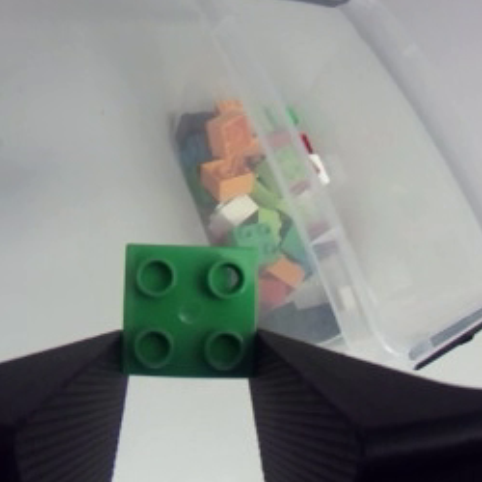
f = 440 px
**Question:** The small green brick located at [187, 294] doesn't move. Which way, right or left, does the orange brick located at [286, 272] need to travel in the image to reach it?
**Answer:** left

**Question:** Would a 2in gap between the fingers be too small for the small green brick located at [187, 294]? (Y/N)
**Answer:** N

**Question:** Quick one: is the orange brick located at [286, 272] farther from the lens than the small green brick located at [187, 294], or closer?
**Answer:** farther

